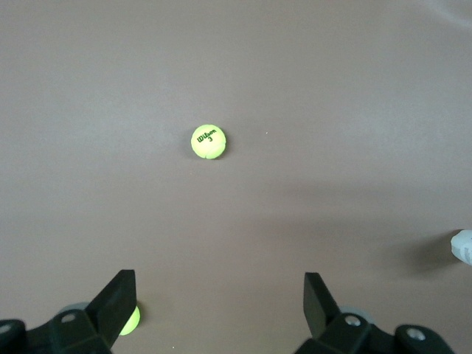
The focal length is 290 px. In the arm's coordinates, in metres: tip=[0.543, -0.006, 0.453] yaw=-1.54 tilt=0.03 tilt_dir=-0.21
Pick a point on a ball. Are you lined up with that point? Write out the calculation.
Ball: at (209, 139)
Going straight down, the gripper lands at: (232, 197)
Gap right in the picture ~ -0.040 m
Gap up in the picture ~ 0.118 m
Picture right, in the arm's axes = (cos(yaw), sin(yaw)) = (cos(-1.54), sin(-1.54)) = (0.031, -1.000)
Picture up, in the arm's axes = (-sin(yaw), cos(yaw)) = (1.000, 0.031)
Move = gap right * picture right + gap up * picture up = -0.040 * (0.031, -1.000) + 0.118 * (1.000, 0.031) = (0.117, 0.044) m
Target = tip + move = (0.543, -0.006) + (0.117, 0.044) = (0.660, 0.038) m
Distance to move = sqrt(0.117**2 + 0.044**2) = 0.125 m
Lined up (within 0.02 m)? 0.125 >= 0.02, so no
